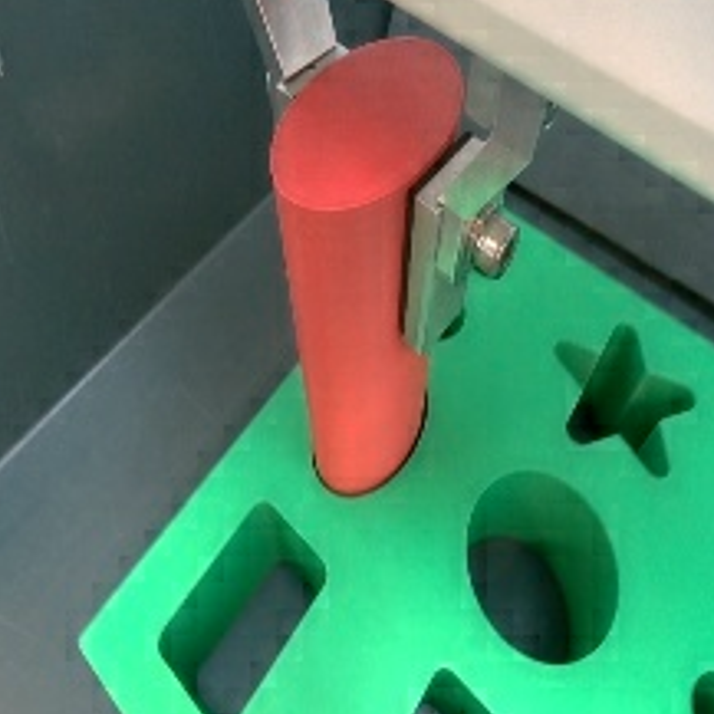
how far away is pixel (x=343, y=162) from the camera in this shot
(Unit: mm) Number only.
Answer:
108
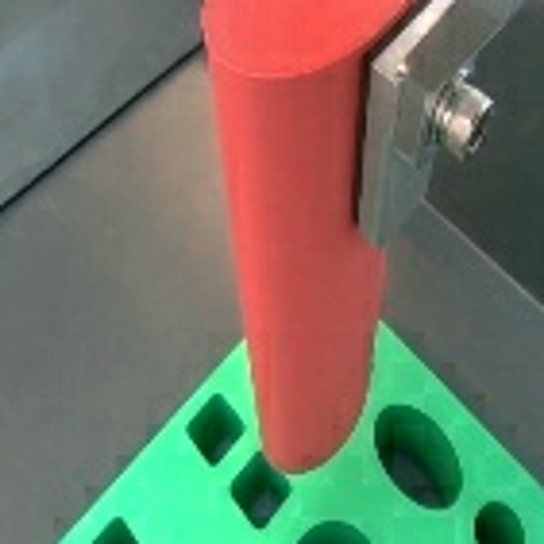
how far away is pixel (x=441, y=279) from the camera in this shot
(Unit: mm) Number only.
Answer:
454
